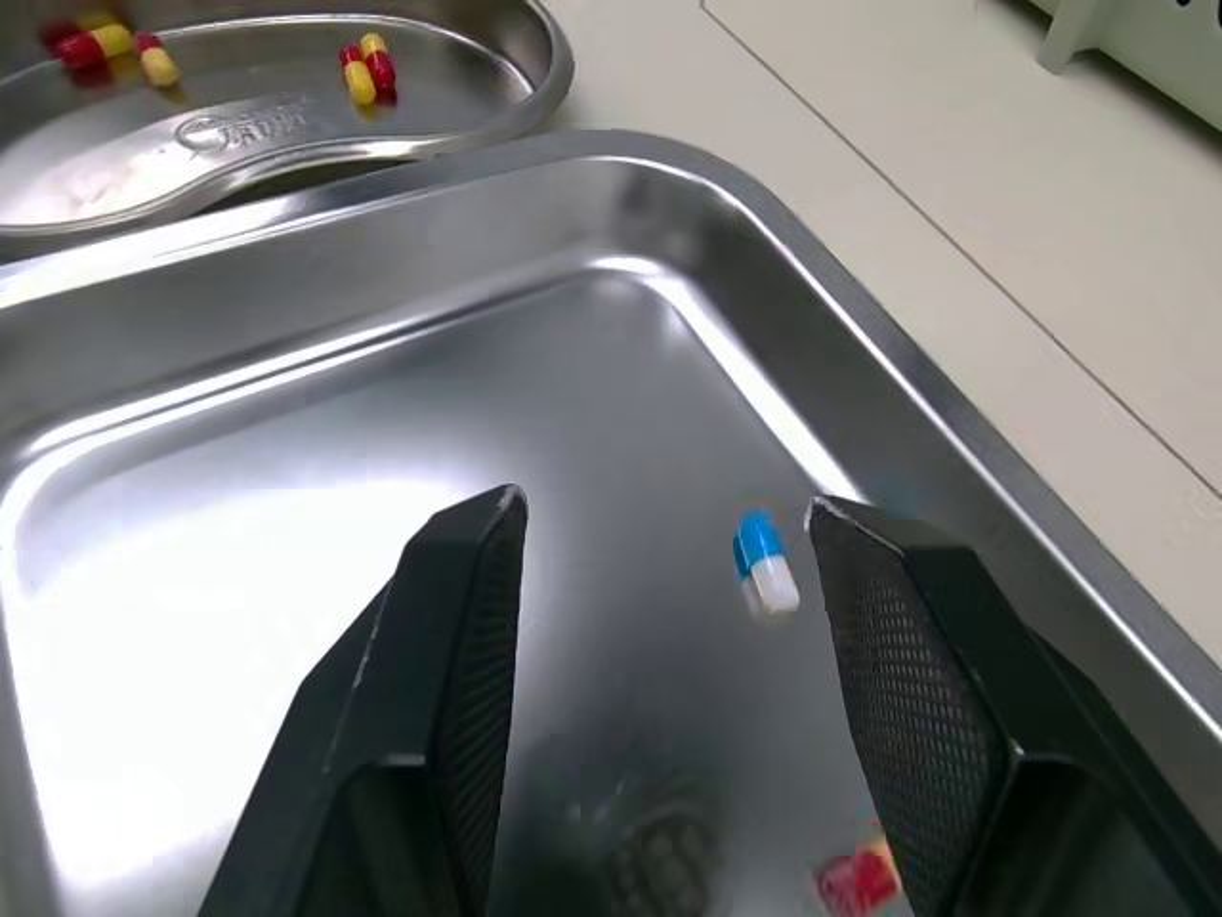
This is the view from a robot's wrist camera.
Which direction, right or left from the camera's perspective, does the pinched capsule seen at (86, 48) travel if someone pushes it directly toward the red-yellow capsule seen at (363, 90)?
Right.
Reading the objects left to right like words in a sentence, does the blue-white capsule seen at (770, 591) come before or after the red-yellow capsule seen at (363, 90)?
After.
If we keep only the pixel columns to the left of the pinched capsule seen at (86, 48)'s center, is the blue-white capsule seen at (770, 591)'s center kept?
No.
Trimming the image upward from its lower edge, which of the red-yellow capsule seen at (363, 90) or the blue-white capsule seen at (770, 591) is the first to be trimmed off?
The blue-white capsule.
